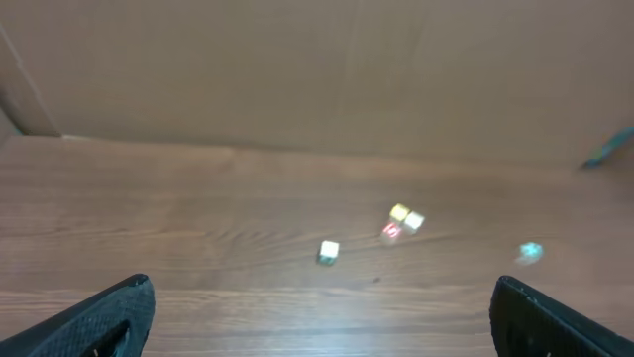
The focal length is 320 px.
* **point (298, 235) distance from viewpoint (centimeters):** 66.1
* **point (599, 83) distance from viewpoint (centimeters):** 77.1
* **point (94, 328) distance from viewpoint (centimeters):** 6.9
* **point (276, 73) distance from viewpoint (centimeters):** 69.4
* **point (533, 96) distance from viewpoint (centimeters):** 78.4
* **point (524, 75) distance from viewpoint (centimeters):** 73.8
